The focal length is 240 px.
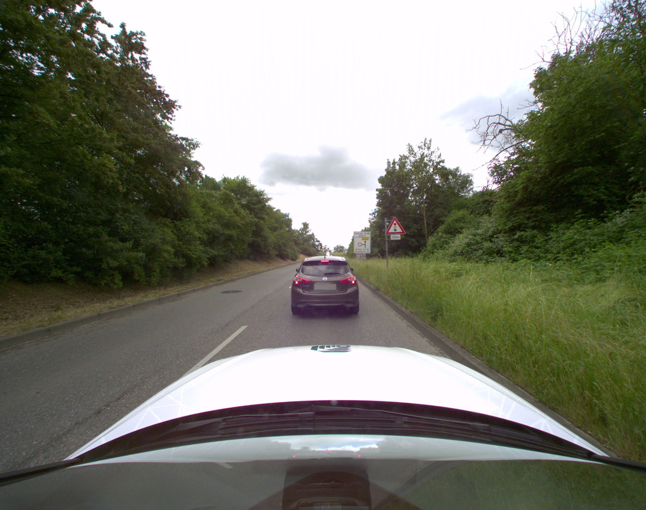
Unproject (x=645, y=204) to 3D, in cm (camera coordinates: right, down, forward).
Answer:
(1003, -154, 762)

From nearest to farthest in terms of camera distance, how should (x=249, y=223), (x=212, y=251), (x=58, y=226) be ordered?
(x=58, y=226), (x=212, y=251), (x=249, y=223)

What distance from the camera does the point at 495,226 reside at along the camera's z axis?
14.9 meters

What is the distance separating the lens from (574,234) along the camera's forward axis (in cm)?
969

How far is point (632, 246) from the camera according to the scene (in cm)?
644

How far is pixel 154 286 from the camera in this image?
9616 millimetres

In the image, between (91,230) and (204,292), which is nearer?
(91,230)

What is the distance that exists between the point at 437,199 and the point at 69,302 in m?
32.2

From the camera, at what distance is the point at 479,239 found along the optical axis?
14.3 metres

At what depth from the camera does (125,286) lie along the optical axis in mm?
8926

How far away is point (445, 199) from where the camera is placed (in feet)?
99.4

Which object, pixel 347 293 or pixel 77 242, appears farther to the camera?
pixel 77 242

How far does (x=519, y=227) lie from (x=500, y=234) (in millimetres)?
901

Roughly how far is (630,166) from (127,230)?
1970 centimetres

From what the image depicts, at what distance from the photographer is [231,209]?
55.7 ft

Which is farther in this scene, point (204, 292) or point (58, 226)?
point (204, 292)

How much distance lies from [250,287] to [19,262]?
22.5 ft

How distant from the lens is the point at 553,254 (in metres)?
10.1

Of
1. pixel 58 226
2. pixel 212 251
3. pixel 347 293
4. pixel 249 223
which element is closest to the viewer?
pixel 347 293

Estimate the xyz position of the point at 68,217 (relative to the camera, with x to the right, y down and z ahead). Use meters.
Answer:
(-8.18, -1.14, 7.65)

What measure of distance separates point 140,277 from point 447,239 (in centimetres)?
2132

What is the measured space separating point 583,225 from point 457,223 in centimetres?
1129

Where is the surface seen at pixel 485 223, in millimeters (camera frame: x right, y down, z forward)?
(10676, -2038, 16314)
